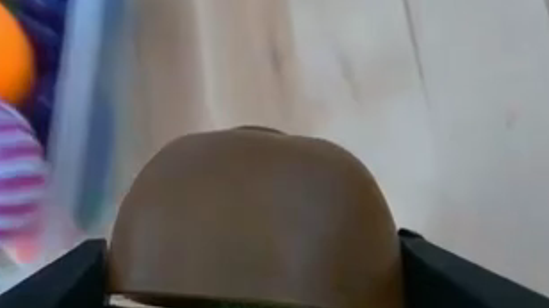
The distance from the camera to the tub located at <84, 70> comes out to 219 millimetres.
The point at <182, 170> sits 91 millimetres from the camera.
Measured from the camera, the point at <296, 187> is 88 millimetres away.
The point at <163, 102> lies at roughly 260 millimetres from the camera.
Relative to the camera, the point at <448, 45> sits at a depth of 216 millimetres.
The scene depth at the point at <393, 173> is 216 millimetres.
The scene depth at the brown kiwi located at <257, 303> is 81 millimetres.
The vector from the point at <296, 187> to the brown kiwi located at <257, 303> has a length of 18 millimetres.
